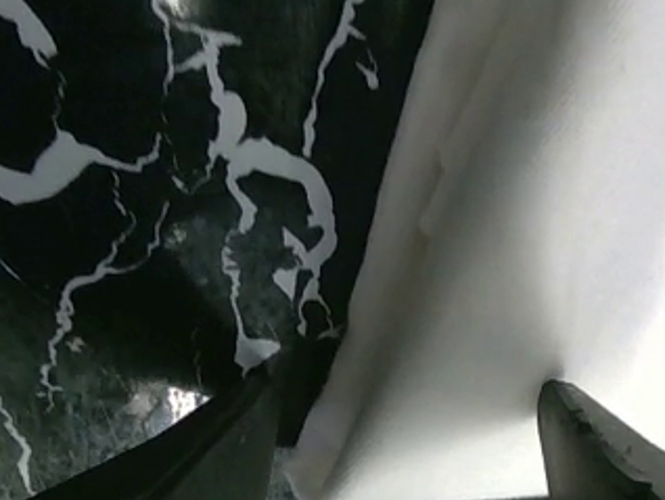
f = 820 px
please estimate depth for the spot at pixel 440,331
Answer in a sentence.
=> Its depth is about 13.6 centimetres.
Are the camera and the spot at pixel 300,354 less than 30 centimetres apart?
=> yes
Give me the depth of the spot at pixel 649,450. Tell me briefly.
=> Maybe 9.9 centimetres.
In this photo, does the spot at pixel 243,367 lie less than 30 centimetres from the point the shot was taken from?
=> yes
